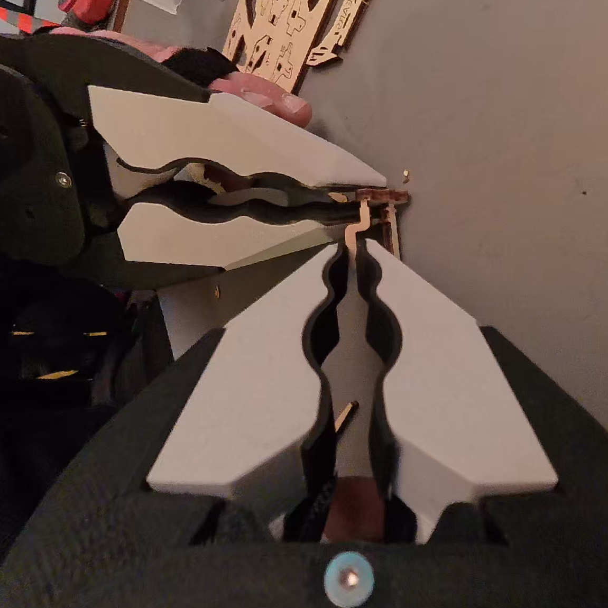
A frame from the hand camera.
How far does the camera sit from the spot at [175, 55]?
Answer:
Depth: 166 millimeters.
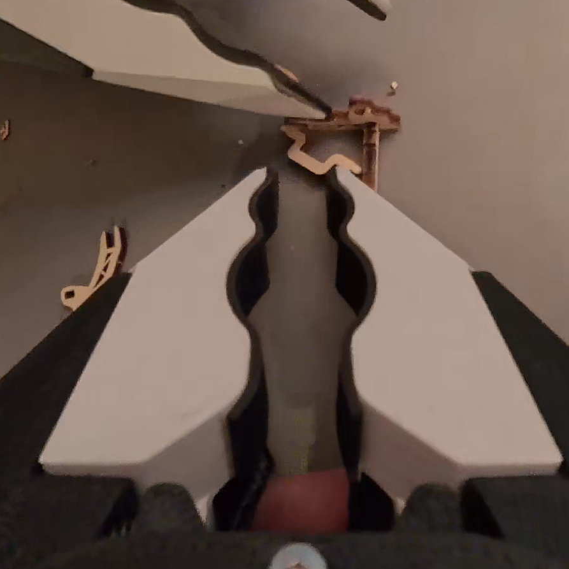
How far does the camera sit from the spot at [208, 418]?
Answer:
Depth: 72 millimeters.
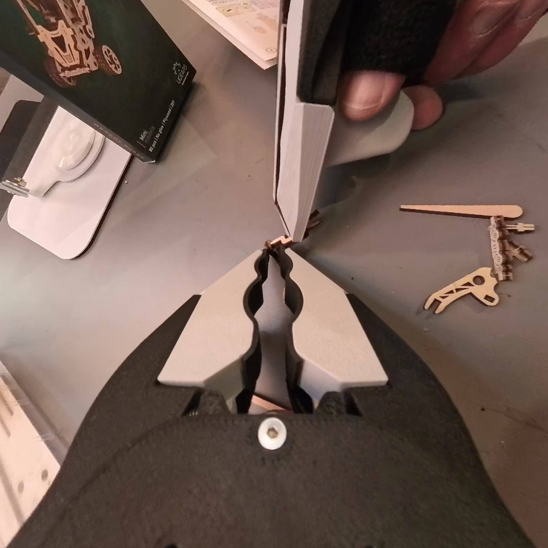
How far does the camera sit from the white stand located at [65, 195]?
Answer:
Depth: 246 millimeters.
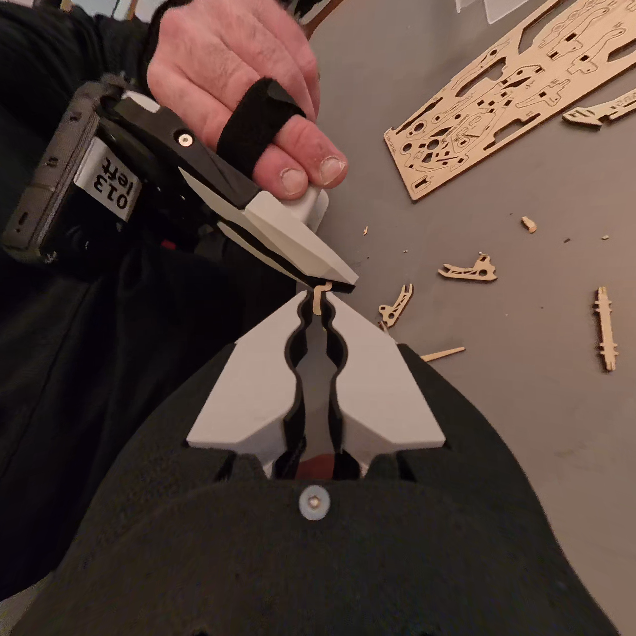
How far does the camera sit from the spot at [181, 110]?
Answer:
Depth: 132 millimeters.
